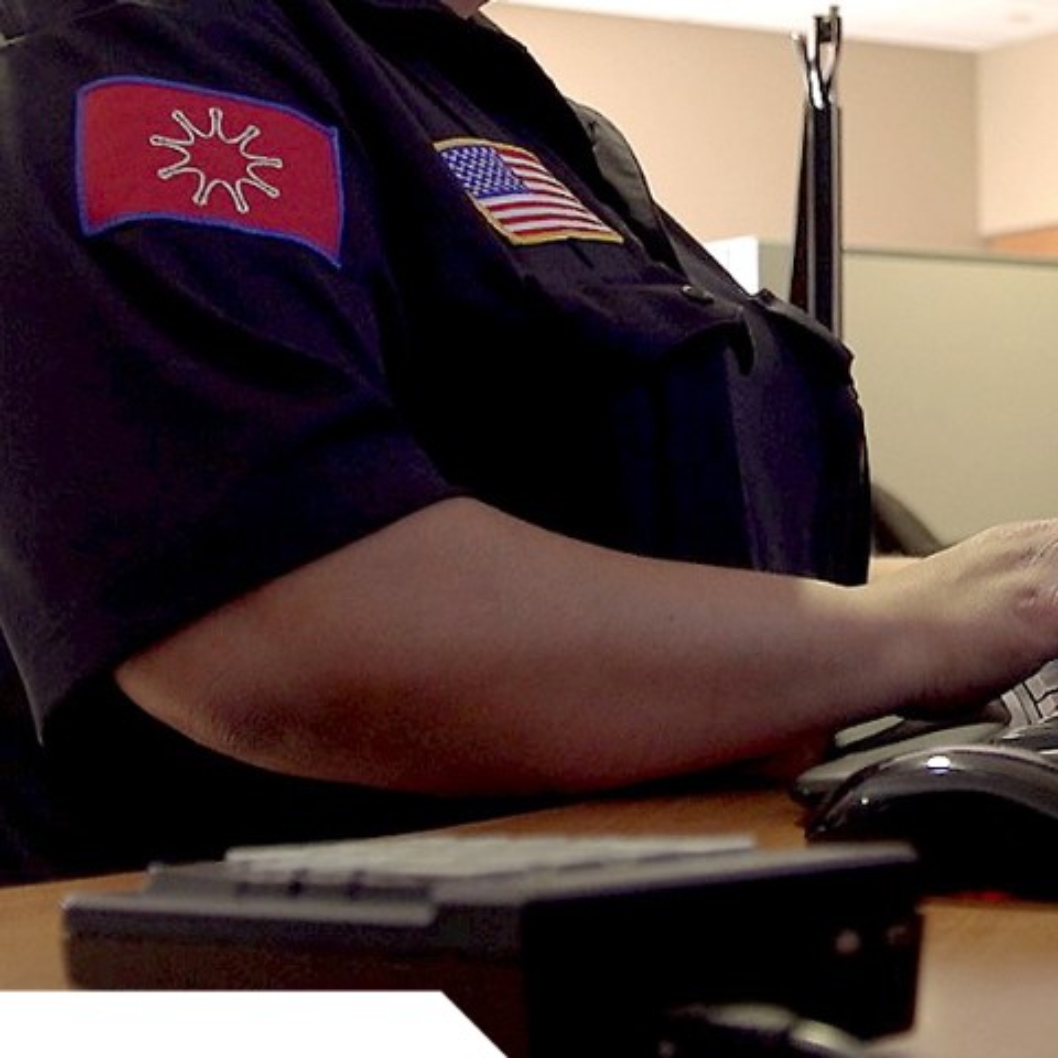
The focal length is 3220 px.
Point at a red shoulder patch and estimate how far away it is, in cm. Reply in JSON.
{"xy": [206, 162], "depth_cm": 123.0}
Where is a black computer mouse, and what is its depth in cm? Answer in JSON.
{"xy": [1015, 825], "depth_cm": 100.7}
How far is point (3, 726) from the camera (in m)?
1.40
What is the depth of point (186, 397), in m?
1.19
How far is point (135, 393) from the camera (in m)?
1.19
